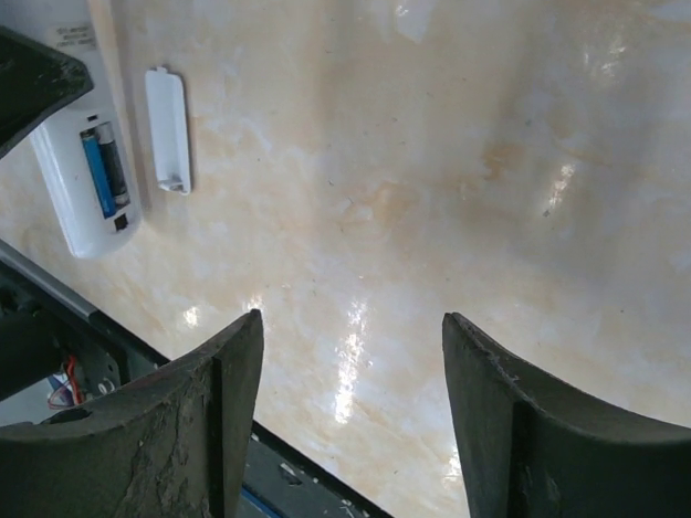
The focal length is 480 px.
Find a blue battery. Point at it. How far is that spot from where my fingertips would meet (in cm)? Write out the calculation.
Where the fingertips would meet: at (352, 322), depth ≈ 14.9 cm
Blue battery: at (90, 141), depth ≈ 23.8 cm
Ahead = object depth - fingertip depth = 23.8 - 14.9 = 8.9 cm
Right of the fingertips ≈ -13.4 cm
Down from the fingertips ≈ -7.8 cm
Total distance = √(ahead² + right² + down²) = √(8.9² + (-13.4)² + (-7.8)²) = 17.9 cm
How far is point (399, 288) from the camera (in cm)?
20.2
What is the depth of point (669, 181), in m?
0.135
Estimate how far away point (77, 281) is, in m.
0.371
